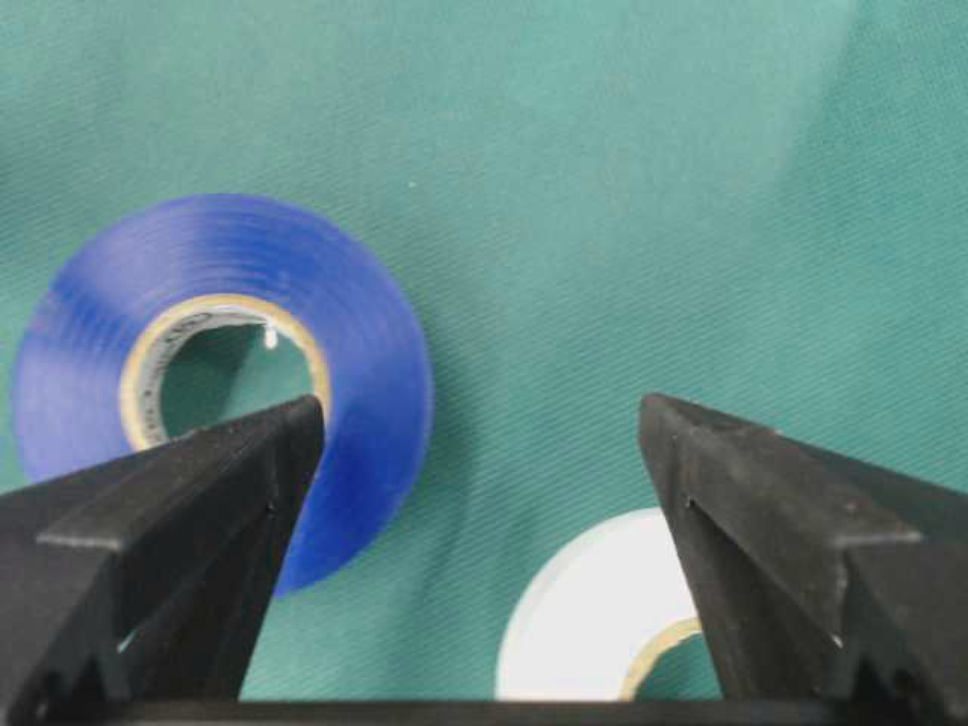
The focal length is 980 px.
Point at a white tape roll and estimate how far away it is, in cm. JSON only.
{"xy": [607, 605], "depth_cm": 17.8}
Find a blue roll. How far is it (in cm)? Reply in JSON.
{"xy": [189, 265], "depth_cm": 16.5}
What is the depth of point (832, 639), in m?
0.089
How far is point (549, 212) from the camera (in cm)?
20.1
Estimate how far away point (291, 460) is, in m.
0.139
